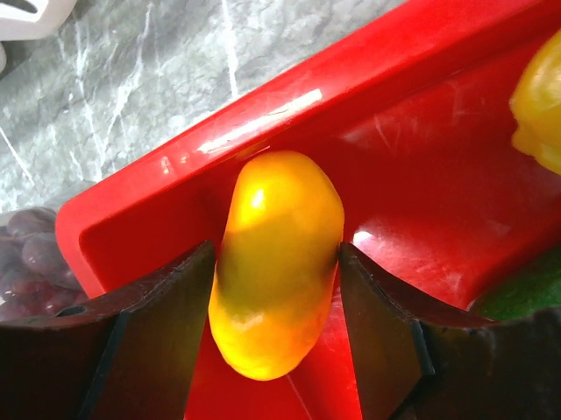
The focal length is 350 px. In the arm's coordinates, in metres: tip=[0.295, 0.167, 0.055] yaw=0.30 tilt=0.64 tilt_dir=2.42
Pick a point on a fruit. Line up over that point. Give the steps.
Fruit: at (279, 219)
Spot straight below the gripper: (274, 250)
Gap right in the picture ≈ 0.010 m
Gap up in the picture ≈ 0.022 m
Picture right, in the arm's axes = (cos(yaw), sin(yaw)) = (cos(0.30), sin(0.30)) = (0.955, 0.296)
Picture up, in the arm's axes = (-sin(yaw), cos(yaw)) = (-0.296, 0.955)
Move = gap right × picture right + gap up × picture up = 0.010 × (0.955, 0.296) + 0.022 × (-0.296, 0.955) = (0.003, 0.024) m
New position = tip + move = (0.295, 0.167) + (0.003, 0.024) = (0.298, 0.191) m
Distance to move = √(0.003² + 0.024²) = 0.024 m
Lined up already (within 0.02 m)? 0.024 ≥ 0.02, so no
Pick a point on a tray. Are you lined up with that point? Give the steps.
Tray: at (263, 114)
Spot straight below the gripper: (274, 250)
Gap right in the picture ≈ 0.011 m, after correcting for the viewing angle (in raw pixels, the point is left of the landing spot)
Gap up in the picture ≈ 0.059 m
Picture right, in the arm's axes = (cos(yaw), sin(yaw)) = (cos(0.30), sin(0.30)) = (0.955, 0.296)
Picture up, in the arm's axes = (-sin(yaw), cos(yaw)) = (-0.296, 0.955)
Move = gap right × picture right + gap up × picture up = 0.011 × (0.955, 0.296) + 0.059 × (-0.296, 0.955) = (-0.007, 0.060) m
New position = tip + move = (0.295, 0.167) + (-0.007, 0.060) = (0.288, 0.227) m
Distance to move = √((-0.007)² + 0.060²) = 0.060 m
Lined up (within 0.02 m)? 0.060 ≥ 0.02, so no
